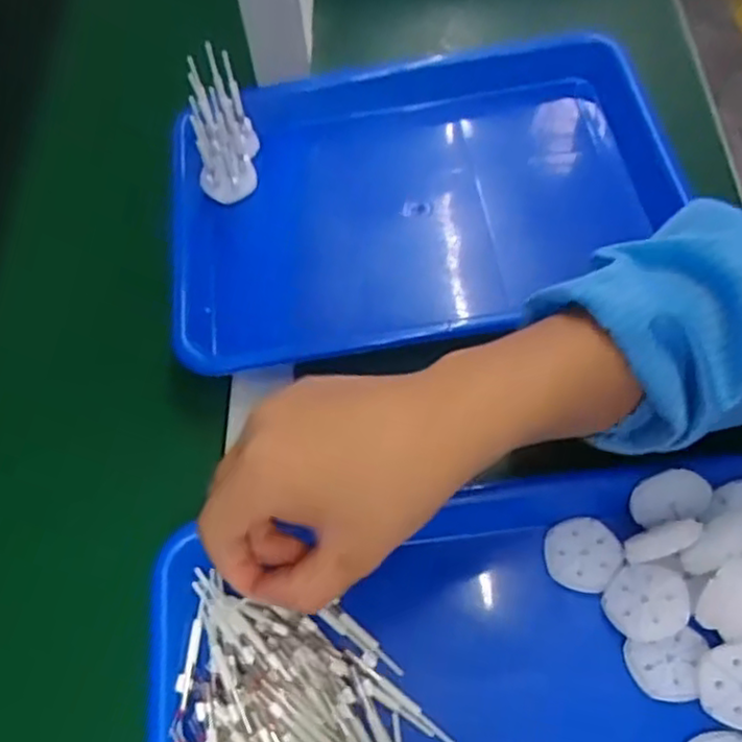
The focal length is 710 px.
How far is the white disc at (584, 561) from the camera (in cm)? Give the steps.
Edge pixels: (543, 556), (624, 556)
True size ≈ 4.2 cm
Size in pixels = 624 - 543 = 81 px
Depth = focal length · true size / size in pixels = 710 · 4.2 / 81 = 36.8 cm
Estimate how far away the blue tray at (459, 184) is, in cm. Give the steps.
Edge pixels: (168, 258), (679, 167)
True size ≈ 36.8 cm
Size in pixels = √((679 - 168)² + (258 - 167)²) = 519 px
Depth = focal length · true size / size in pixels = 710 · 36.8 / 519 = 50.3 cm
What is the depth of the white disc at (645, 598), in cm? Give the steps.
Edge pixels: (601, 603), (690, 603)
True size ≈ 4.4 cm
Size in pixels = 690 - 601 = 89 px
Depth = focal length · true size / size in pixels = 710 · 4.4 / 89 = 35.1 cm
